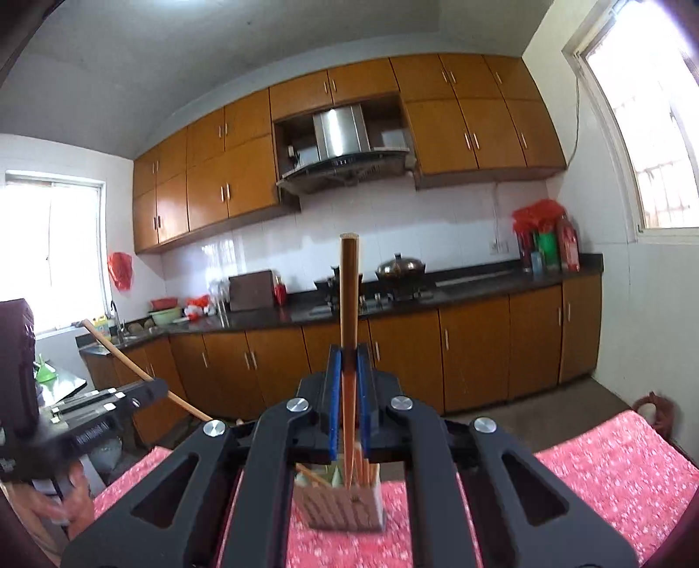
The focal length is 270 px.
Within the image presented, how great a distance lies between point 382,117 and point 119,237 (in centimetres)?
250.8

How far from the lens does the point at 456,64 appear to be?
1.331 meters

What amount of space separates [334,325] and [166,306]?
66.88 inches

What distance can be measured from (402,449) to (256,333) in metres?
1.609

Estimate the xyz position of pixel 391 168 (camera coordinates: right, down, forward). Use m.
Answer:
(0.287, -0.779, 1.698)

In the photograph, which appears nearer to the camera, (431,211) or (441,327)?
(441,327)

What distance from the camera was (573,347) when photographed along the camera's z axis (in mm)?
1227

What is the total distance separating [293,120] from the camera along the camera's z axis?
1.643 m

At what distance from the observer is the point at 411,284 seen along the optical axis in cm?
162.4

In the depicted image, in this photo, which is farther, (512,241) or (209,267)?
(209,267)

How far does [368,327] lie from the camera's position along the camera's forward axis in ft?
4.698

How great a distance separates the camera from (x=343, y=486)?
0.910 feet

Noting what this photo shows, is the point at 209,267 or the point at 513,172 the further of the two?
the point at 209,267

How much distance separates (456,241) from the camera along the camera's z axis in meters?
1.848

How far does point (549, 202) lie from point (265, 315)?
7.354ft

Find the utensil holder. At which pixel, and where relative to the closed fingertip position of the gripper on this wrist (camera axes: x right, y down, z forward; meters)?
(338, 507), offset (-0.016, 0.282, 0.159)

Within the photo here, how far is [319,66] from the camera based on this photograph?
1.533 meters

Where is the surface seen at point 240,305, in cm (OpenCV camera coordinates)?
(-89.6, 17.4, 209.7)
